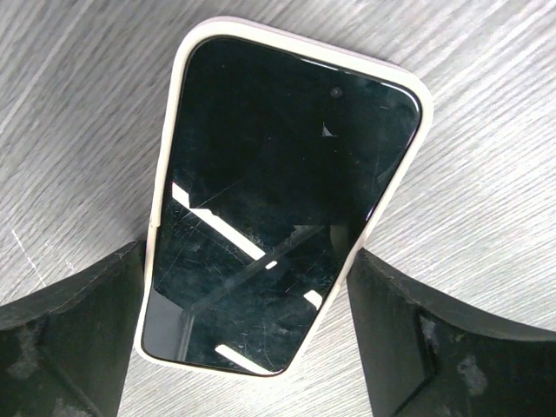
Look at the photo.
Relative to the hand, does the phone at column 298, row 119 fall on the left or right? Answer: Right.
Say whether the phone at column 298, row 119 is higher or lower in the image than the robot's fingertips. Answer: Higher.
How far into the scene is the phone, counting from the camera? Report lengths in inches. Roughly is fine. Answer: 5 inches.
